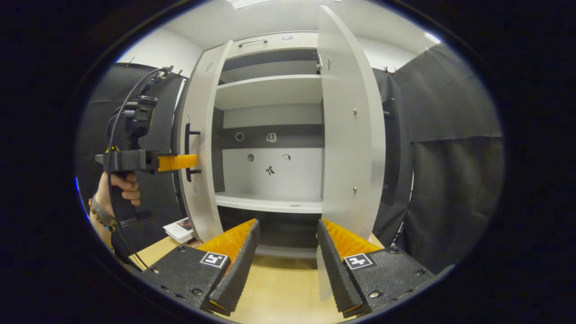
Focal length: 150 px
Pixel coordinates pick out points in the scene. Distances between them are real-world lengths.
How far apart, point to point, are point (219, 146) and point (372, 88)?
70.4 centimetres.
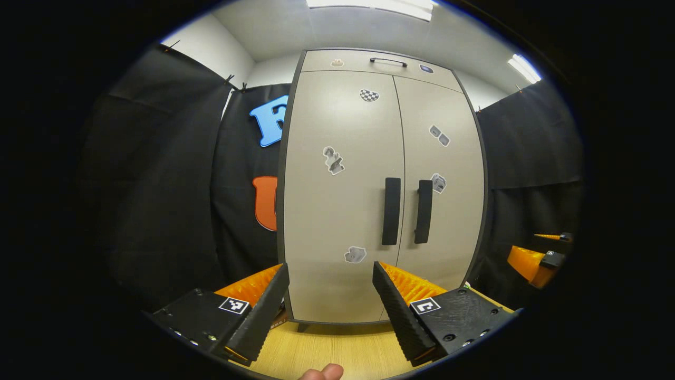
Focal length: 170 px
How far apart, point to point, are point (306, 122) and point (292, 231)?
24.8 centimetres.
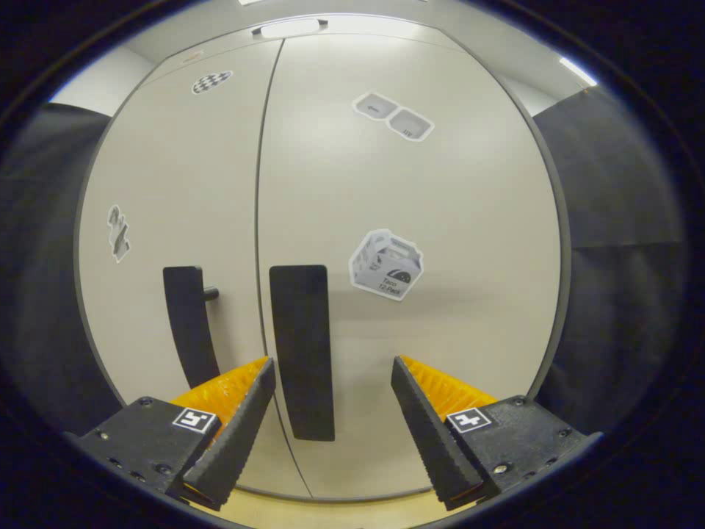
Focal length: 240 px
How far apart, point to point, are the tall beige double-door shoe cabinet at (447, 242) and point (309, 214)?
9.5 centimetres.
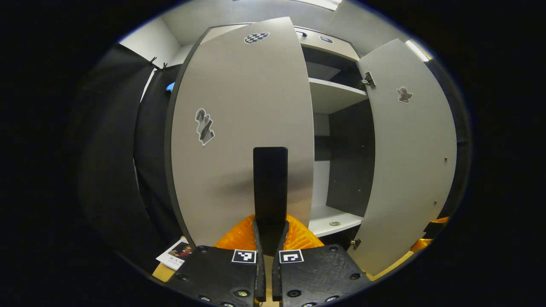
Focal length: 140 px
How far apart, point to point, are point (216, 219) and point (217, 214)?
1.3 centimetres.
